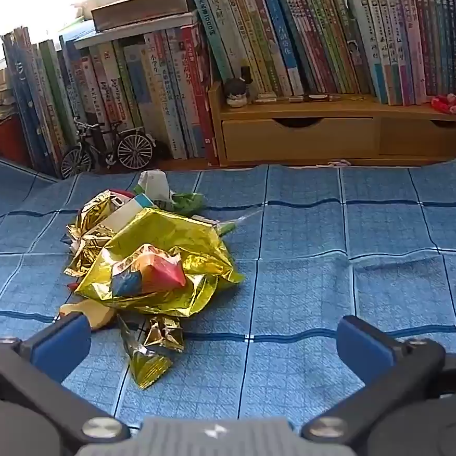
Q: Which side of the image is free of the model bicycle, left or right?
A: right
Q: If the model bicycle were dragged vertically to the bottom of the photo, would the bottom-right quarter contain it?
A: no
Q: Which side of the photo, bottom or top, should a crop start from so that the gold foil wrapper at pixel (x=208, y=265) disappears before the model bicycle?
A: bottom
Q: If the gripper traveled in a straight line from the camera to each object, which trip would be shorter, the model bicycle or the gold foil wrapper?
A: the gold foil wrapper
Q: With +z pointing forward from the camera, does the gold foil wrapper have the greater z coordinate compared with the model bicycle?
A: no
